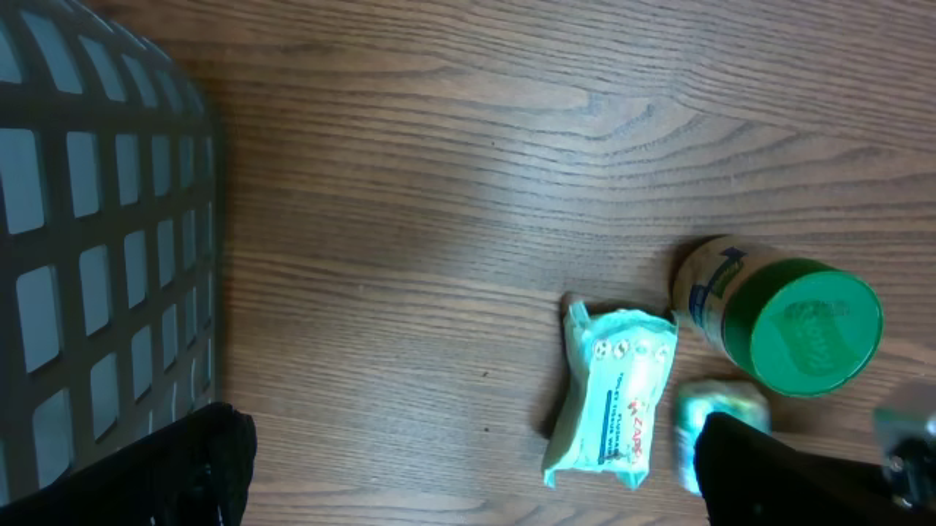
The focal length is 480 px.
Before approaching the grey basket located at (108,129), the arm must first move 11.1cm left and 4.6cm up.
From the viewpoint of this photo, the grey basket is 14.5cm away.
